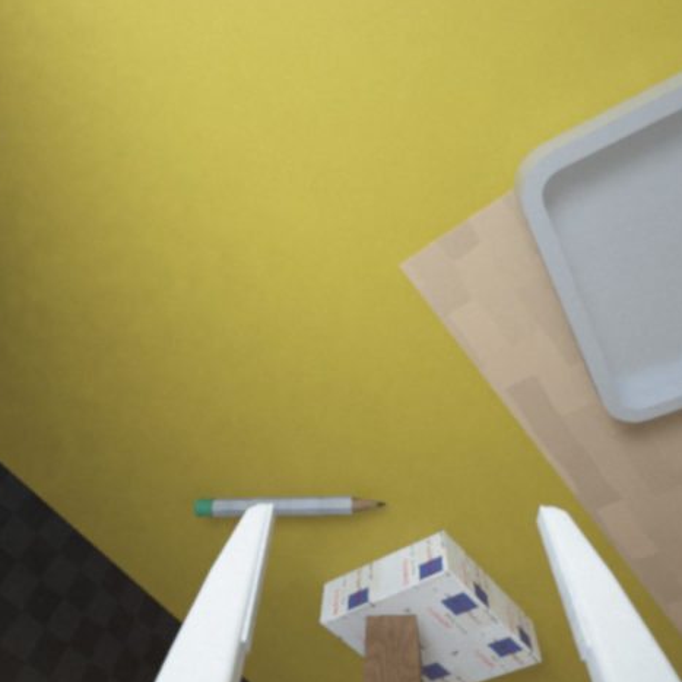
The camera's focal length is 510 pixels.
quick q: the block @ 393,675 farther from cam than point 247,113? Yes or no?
yes
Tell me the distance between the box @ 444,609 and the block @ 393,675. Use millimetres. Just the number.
45
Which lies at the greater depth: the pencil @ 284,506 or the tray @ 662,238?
pencil
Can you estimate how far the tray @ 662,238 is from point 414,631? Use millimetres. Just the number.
244
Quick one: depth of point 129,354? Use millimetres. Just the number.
256
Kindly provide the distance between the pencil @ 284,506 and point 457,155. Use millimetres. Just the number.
207
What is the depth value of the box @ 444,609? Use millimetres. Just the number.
299
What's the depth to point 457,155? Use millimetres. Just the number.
194
